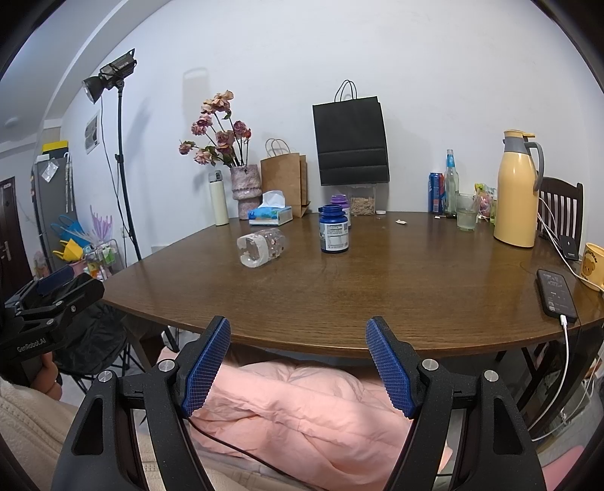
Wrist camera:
Input: does the point at 102,209 sit closer to the lens than the point at 389,192 does
True or false?
Output: False.
Input: Depth to the point at 227,430, please. Use cm. Leave out the unit.
Output: 23.1
Input: Straight-line distance, the point at 389,192 to the point at 153,220? Use cm. Leave out the unit.
Output: 141.5
Input: Between the point at 189,178 and the point at 444,331, what's the distance? Use cm. Leave out the unit.
Output: 130.2
